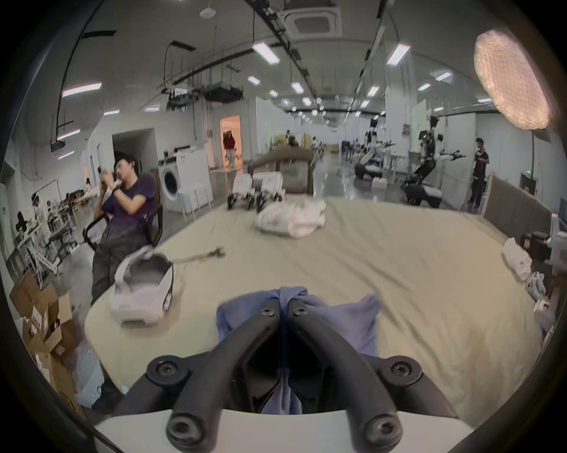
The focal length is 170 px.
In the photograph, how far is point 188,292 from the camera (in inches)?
14.60

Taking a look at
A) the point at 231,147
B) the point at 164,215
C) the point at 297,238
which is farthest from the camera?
the point at 231,147

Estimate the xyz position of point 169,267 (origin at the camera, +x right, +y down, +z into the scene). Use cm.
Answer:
(-30.2, 10.6, 36.6)

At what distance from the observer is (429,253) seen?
0.449 m

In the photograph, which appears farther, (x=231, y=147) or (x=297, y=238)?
(x=231, y=147)

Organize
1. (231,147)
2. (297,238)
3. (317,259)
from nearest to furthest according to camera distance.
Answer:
(317,259)
(297,238)
(231,147)

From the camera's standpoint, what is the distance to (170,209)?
86.89 inches

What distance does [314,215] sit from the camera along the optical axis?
0.673 m

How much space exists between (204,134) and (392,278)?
26.060 ft

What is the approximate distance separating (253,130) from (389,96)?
5.312 metres

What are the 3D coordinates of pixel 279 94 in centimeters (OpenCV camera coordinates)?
(-20.0, -610.5, 613.8)

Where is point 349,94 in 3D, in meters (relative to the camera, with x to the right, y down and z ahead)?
(2.930, -5.941, 5.598)

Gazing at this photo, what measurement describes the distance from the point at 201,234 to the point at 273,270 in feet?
1.262

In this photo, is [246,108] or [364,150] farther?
[246,108]

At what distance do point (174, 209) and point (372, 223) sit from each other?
99.25 inches

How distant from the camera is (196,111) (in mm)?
5509

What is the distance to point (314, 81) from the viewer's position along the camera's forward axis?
18.075 ft

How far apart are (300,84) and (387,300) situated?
817.8 cm

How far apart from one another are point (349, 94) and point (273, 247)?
8387mm

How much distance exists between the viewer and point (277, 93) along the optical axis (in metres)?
6.088

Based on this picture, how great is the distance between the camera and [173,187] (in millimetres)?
2014

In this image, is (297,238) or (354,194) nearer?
(297,238)

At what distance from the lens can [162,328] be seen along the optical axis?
0.265 metres
